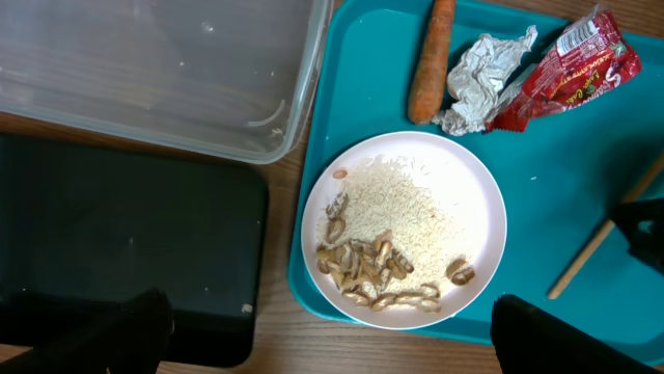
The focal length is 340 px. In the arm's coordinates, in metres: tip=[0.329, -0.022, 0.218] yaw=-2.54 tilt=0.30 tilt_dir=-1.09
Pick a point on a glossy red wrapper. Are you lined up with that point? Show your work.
Glossy red wrapper: pixel (565, 72)
Spot straight below the gripper: (323, 189)
Gap right in the image ≈ 0.199 m
Gap up in the image ≈ 0.101 m
Image right, in the arm's axes = (cos(yaw), sin(yaw)) = (cos(-2.54), sin(-2.54)) = (-0.824, -0.566)
Image up, in the arm's axes = (-sin(yaw), cos(yaw)) = (0.566, -0.824)
Move = gap right × image right + gap up × image up = 0.199 × (-0.824, -0.566) + 0.101 × (0.566, -0.824) = (-0.107, -0.196) m
Goal = tip + move = (0.329, -0.022) + (-0.107, -0.196) = (0.222, -0.218) m
Length of the move = √((-0.107)² + (-0.196)²) = 0.223 m
Lined up (within 0.02 m)? 0.223 ≥ 0.02, so no
